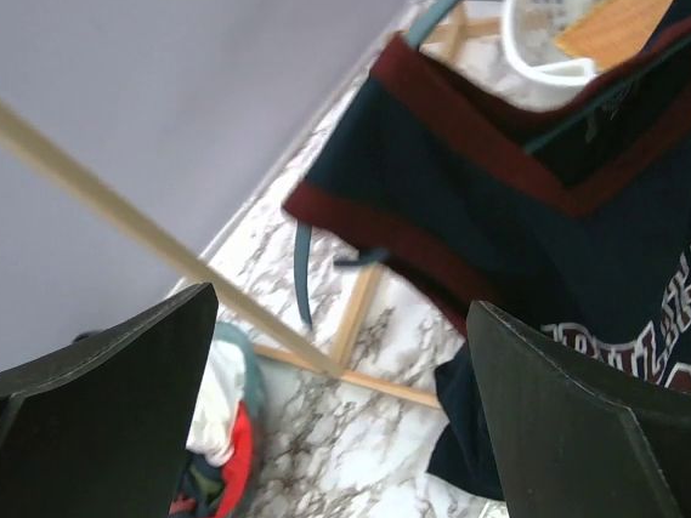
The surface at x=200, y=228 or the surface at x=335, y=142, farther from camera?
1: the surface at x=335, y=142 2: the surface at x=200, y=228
2: the surface at x=200, y=228
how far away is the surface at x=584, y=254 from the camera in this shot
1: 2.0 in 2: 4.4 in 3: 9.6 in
3: 9.6 in
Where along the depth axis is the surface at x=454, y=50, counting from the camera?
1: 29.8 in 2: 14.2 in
1: 29.8 in
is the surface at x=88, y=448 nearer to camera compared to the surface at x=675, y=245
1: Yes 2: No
1: Yes
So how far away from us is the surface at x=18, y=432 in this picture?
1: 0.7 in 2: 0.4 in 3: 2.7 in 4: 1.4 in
3: 2.7 in
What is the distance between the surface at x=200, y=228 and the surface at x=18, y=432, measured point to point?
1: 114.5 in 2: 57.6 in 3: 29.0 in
3: 29.0 in
